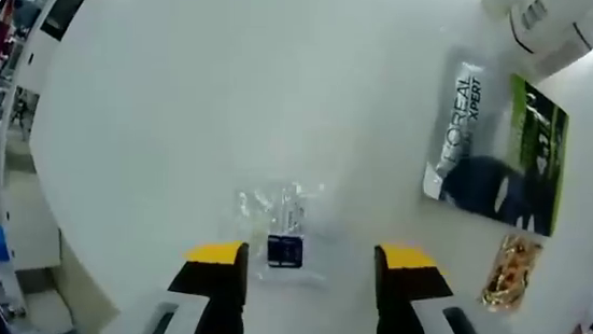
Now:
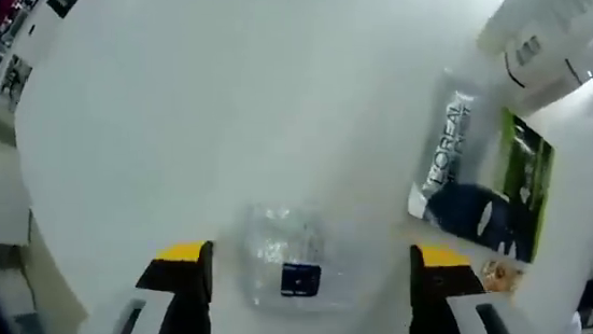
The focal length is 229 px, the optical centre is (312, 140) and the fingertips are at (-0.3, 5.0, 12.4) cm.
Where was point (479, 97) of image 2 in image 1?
[487, 67]
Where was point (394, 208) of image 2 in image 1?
[409, 189]
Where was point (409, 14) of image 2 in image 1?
out of view
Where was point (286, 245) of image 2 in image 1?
[271, 216]
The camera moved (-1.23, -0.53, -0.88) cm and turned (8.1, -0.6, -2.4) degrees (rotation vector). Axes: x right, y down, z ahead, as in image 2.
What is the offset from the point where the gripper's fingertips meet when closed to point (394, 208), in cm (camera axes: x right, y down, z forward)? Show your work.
Match in image 1: (409, 189)
Lens distortion: too large to triangulate
Estimated depth ≈ 13.0 cm
Right of the camera ≈ 5.1 cm
Down from the camera ≈ 4.2 cm
From the fingertips = (right, down, depth) - fingertips = (5.1, 4.2, 13.0) - (-0.3, 5.0, 12.4) = (5.4, -0.8, 0.6) cm
If I closed now, would that point be between the fingertips? no
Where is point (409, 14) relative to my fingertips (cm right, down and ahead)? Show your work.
Match in image 1: out of view, so can't triangulate
Estimated depth ≈ 16.8 cm
Right of the camera ≈ 8.7 cm
Down from the camera ≈ -11.2 cm
From the fingertips = (right, down, depth) - fingertips = (8.7, -11.2, 16.8) - (-0.3, 5.0, 12.4) = (9.0, -16.2, 4.4) cm
If I closed now, would that point be between the fingertips? no
